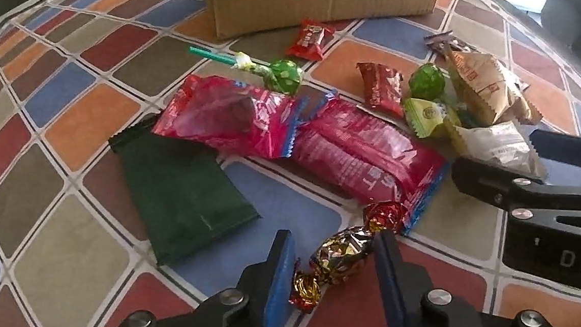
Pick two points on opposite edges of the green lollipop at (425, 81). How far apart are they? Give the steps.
Physical size ≈ 2.4 cm
Edge pixels: (408, 81), (445, 81)
Size in pixels = 445 − 408 = 37 px
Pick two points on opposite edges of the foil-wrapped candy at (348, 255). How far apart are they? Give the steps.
Physical size ≈ 1.7 cm
Edge pixels: (331, 236), (359, 268)
Size in pixels = √((359 − 331)² + (268 − 236)²) = 43 px
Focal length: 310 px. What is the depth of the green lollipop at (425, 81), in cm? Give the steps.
Depth = focal length × physical size / size in pixels = 310 × 2.4 / 37 = 20.1 cm
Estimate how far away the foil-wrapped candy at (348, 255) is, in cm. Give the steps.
Depth = focal length × physical size / size in pixels = 310 × 1.7 / 43 = 12.3 cm
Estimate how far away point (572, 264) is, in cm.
7.2
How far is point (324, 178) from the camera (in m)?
0.16
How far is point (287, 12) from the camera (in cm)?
23.8
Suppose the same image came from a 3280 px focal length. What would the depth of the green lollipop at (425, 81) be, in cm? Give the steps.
Depth = focal length × physical size / size in pixels = 3280 × 2.4 / 37 = 212.8 cm
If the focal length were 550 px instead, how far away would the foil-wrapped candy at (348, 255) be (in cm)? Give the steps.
Depth = focal length × physical size / size in pixels = 550 × 1.7 / 43 = 21.7 cm
